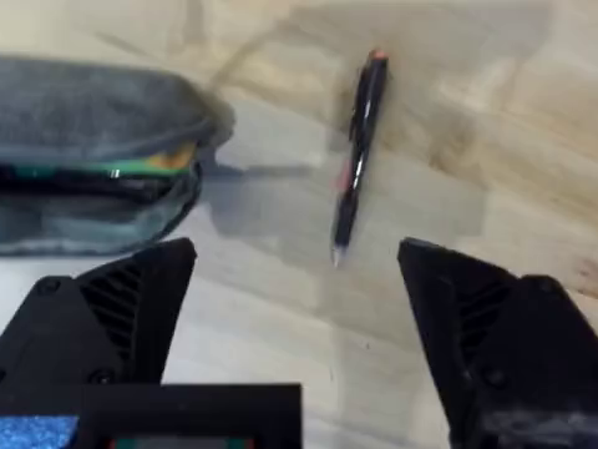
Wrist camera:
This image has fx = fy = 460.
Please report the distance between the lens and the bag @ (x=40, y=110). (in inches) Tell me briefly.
Seen from the camera, the bag @ (x=40, y=110) lies at a depth of 9.2 in.
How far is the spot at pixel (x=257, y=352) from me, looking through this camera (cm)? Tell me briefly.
The range from the camera to the spot at pixel (x=257, y=352) is 36.2 cm.
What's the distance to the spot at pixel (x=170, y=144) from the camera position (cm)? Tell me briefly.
The spot at pixel (x=170, y=144) lies at roughly 23.7 cm from the camera.
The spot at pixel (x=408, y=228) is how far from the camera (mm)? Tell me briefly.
The distance between the lens and the spot at pixel (x=408, y=228) is 328 mm.
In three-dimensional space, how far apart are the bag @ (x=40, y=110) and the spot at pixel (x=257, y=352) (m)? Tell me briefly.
The spot at pixel (x=257, y=352) lies at a distance from the bag @ (x=40, y=110) of about 0.229 m.
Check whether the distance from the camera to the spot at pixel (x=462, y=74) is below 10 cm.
No
